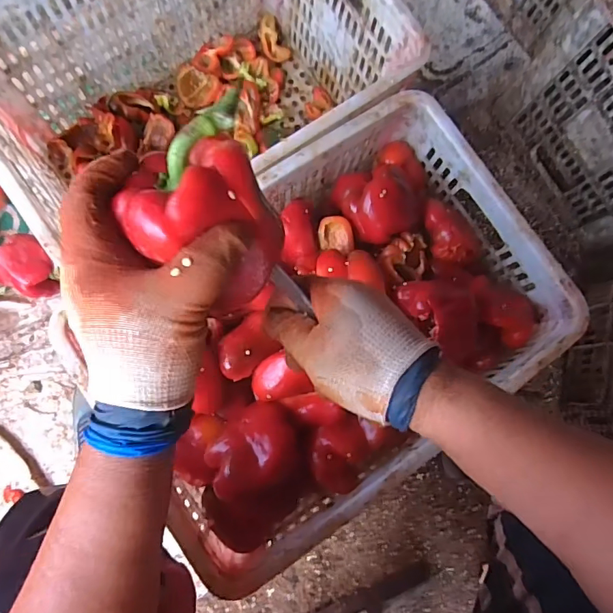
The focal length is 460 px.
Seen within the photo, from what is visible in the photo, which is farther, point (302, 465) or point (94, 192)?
point (302, 465)

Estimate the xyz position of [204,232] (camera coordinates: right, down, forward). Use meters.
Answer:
(-0.054, -0.039, 0.245)

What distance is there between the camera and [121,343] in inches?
9.34

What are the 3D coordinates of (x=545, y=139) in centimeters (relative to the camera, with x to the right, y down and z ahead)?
(41.6, -29.1, 80.9)

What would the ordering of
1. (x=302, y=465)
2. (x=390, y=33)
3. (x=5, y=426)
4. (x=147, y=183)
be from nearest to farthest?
1. (x=147, y=183)
2. (x=302, y=465)
3. (x=390, y=33)
4. (x=5, y=426)

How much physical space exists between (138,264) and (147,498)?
0.128 meters

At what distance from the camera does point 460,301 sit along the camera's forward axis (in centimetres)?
51.6

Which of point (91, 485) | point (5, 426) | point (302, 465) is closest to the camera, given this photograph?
point (91, 485)

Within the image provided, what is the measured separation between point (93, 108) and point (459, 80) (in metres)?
0.672

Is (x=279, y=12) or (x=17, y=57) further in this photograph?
(x=279, y=12)

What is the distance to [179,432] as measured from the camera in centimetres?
27.1

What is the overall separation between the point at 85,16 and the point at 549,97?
707mm

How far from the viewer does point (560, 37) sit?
69.2 cm

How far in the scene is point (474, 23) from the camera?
91.2 cm

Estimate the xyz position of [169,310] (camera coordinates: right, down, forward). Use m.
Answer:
(-0.070, 0.002, 0.238)

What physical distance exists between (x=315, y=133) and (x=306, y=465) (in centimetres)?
38.2

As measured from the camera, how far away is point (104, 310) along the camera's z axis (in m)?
0.238

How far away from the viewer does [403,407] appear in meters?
0.269

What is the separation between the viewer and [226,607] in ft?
2.371

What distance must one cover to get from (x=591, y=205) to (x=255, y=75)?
617 millimetres

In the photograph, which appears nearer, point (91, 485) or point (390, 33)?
point (91, 485)

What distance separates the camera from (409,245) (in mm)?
572

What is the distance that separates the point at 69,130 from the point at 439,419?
77.0cm
